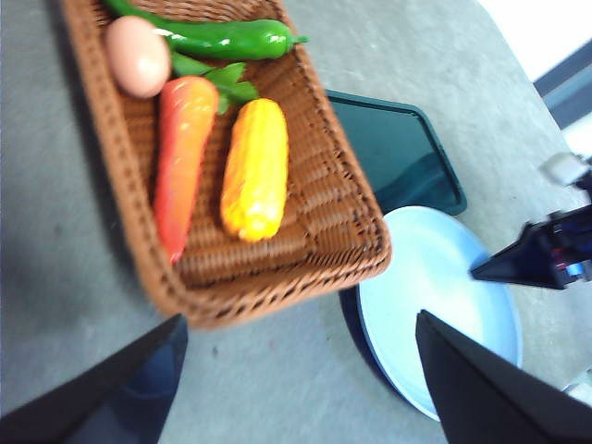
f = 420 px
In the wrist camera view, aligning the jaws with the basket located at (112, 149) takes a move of 10.8 cm to the left and 2.6 cm up.
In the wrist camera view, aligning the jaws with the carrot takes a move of 8.5 cm to the left and 1.4 cm up.
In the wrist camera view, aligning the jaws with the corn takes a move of 3.6 cm to the left and 0.2 cm up.
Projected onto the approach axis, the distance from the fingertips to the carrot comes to 18.4 cm.
